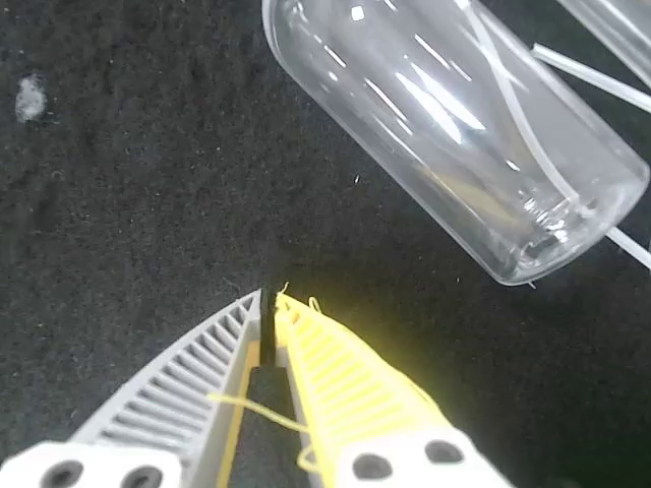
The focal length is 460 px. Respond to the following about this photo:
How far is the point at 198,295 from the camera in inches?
5.37

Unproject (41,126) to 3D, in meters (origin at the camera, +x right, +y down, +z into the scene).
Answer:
(-0.084, -0.034, 0.143)

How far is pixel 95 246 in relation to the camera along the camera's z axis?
0.14 meters

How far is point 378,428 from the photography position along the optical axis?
0.269ft

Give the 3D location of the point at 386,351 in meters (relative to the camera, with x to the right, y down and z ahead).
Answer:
(0.021, 0.033, 0.133)

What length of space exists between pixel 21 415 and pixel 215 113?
4.20 inches

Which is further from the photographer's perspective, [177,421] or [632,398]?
[632,398]

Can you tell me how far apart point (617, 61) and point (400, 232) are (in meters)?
0.08

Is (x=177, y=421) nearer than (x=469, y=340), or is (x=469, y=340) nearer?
(x=177, y=421)

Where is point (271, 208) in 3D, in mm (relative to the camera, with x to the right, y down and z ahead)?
(-13, -8, 137)

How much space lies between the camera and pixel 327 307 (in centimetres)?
13.4

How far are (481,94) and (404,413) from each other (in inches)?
3.34

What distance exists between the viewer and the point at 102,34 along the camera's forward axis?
145 mm

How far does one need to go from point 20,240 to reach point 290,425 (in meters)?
0.10

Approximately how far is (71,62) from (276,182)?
7.5cm

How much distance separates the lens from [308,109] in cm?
13.9

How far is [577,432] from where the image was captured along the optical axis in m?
0.13

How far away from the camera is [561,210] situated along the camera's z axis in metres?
0.12

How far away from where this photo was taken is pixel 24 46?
14.6 cm

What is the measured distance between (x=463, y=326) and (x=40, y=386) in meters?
0.12
